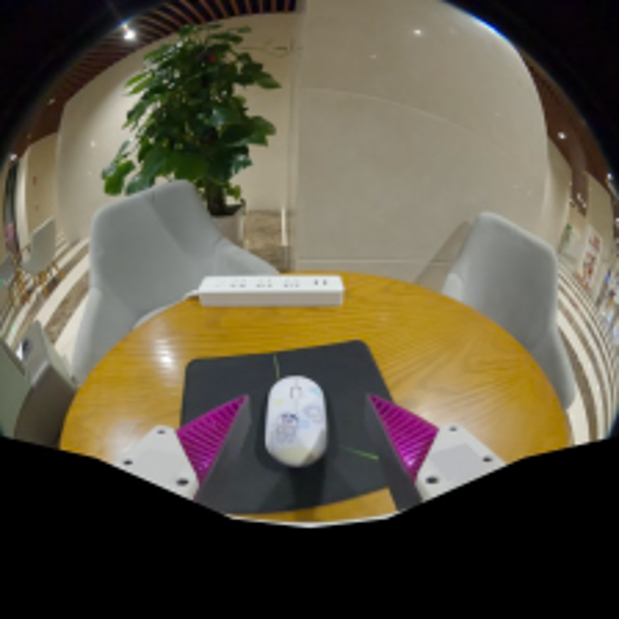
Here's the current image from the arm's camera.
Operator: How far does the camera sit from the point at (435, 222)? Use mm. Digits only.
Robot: 826
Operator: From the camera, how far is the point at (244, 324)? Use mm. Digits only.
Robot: 355
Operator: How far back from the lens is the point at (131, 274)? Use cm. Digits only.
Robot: 72.8
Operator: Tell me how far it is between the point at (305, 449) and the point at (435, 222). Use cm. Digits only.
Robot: 93.4
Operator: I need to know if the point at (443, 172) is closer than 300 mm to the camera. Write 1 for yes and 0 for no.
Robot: 0
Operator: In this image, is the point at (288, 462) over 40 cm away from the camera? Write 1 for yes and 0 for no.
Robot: 0
